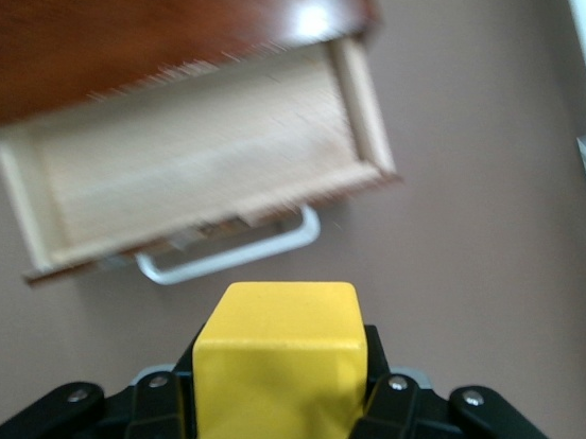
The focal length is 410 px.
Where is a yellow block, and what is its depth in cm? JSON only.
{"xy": [279, 349], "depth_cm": 11.4}
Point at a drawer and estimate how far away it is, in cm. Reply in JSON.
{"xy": [244, 142], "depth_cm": 40.9}
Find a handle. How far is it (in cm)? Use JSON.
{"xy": [306, 233], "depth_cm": 42.5}
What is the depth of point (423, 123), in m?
0.56
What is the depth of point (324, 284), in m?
0.16
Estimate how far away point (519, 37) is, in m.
0.58
